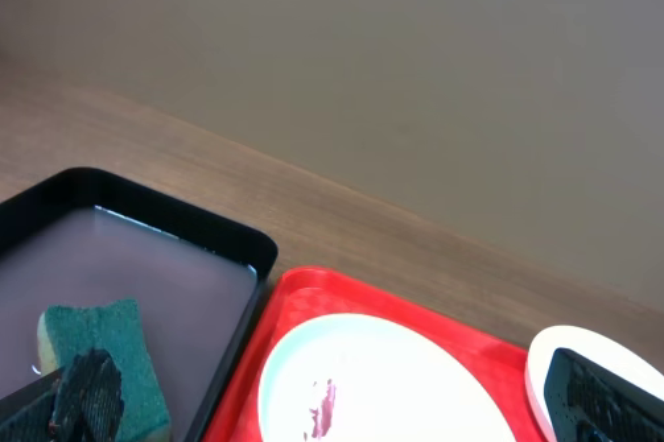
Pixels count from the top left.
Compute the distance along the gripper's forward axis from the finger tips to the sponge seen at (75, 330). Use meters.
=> Approx. 0.114 m.
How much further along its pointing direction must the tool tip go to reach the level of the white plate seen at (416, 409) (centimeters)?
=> Approx. 15.1 cm.
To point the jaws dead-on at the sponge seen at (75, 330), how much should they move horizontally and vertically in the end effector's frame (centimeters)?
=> Left by 14.3 cm, down by 8.6 cm.
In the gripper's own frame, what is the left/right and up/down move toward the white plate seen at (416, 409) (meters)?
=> Right by 0.061 m, down by 0.191 m.
